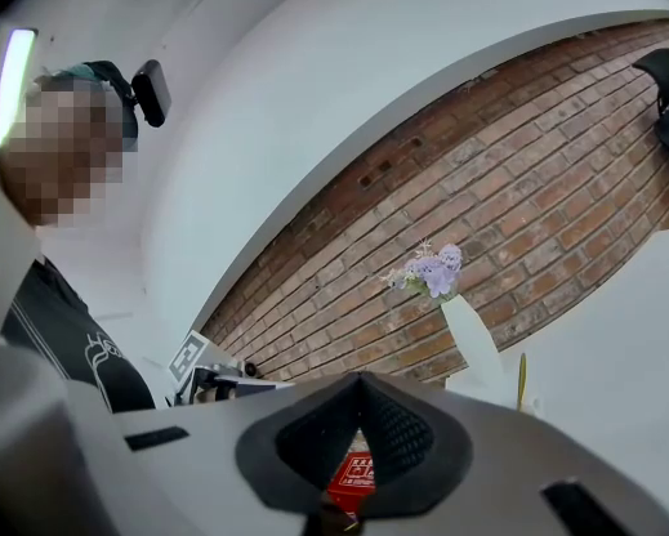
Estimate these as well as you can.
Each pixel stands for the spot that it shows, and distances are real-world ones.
what is distance between the spot at pixel 342,197 and the spot at pixel 533,251
58.9cm
What is the distance between the camera and the spot at pixel 517,237?
36.8cm
between the spot at pixel 400,278 and the spot at pixel 342,197 which is further from camera
The spot at pixel 342,197
From this vantage point, how far off is the spot at pixel 533,251?
34.6cm
The spot at pixel 221,360 or the spot at pixel 317,195, which one's closer?
The spot at pixel 221,360
